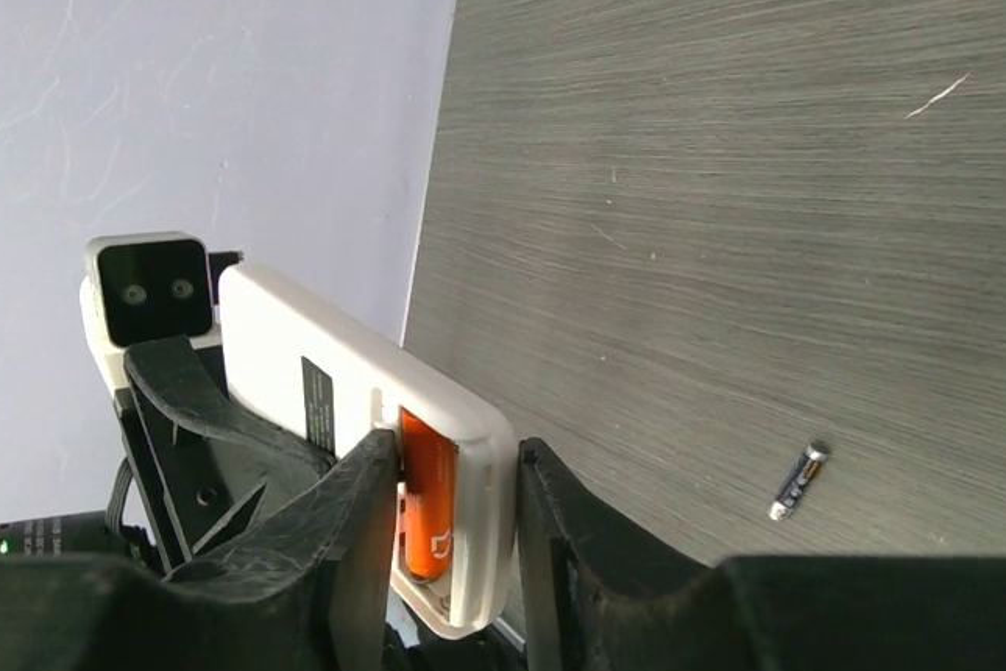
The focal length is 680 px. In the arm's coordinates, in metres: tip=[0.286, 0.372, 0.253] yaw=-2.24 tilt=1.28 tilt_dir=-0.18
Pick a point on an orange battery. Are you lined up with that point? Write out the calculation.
Orange battery: pixel (426, 493)
Going straight down, the gripper lands at: (941, 452)
Error right in the picture ~ 0.005 m (measured in the arm's xy plane; from this camera angle, the point appears left of the landing spot)
Error up in the picture ~ -0.009 m
Picture right, in the arm's axes = (cos(yaw), sin(yaw)) = (cos(-2.24), sin(-2.24)) = (-0.620, -0.784)
Picture up, in the arm's axes = (-sin(yaw), cos(yaw)) = (0.784, -0.620)
Move = error right * picture right + error up * picture up = 0.005 * (-0.620, -0.784) + (-0.009) * (0.784, -0.620) = (-0.010, 0.002) m
Target = tip + move = (0.286, 0.372) + (-0.010, 0.002) = (0.276, 0.374) m
Length of the move = sqrt((-0.010)**2 + 0.002**2) = 0.010 m
Lined up (within 0.02 m)? 0.010 < 0.02, so yes
